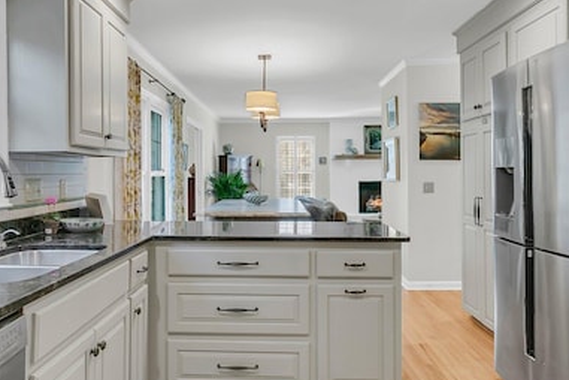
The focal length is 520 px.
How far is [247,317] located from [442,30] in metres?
3.18

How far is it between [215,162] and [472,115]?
7110mm

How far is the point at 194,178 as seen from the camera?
28.8 feet

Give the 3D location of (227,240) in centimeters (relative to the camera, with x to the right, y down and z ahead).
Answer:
(-30, 26, 267)

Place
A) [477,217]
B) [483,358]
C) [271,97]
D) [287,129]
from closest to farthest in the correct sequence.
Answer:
[483,358] < [477,217] < [271,97] < [287,129]

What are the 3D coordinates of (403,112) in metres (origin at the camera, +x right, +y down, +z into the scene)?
(1.31, -0.85, 5.81)

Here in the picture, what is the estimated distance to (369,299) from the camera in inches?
106

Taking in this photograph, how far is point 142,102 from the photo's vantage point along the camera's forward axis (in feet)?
17.3

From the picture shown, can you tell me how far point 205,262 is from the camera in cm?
270

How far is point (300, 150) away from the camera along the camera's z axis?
37.8ft

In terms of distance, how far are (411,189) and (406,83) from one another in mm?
1170

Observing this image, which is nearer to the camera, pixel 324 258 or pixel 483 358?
pixel 324 258

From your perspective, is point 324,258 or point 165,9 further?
point 165,9

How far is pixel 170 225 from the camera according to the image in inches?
129

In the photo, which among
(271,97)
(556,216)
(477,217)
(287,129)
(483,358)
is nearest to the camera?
(556,216)

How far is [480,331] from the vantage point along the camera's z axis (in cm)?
416

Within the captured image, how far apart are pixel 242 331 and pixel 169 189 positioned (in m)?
4.40

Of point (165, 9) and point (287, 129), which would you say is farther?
point (287, 129)

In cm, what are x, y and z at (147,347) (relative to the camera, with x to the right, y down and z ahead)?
(-72, 83, 267)

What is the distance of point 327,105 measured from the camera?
30.8 feet

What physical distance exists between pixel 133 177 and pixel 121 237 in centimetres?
206

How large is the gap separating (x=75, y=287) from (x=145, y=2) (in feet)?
8.66

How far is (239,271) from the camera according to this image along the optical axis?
2700mm
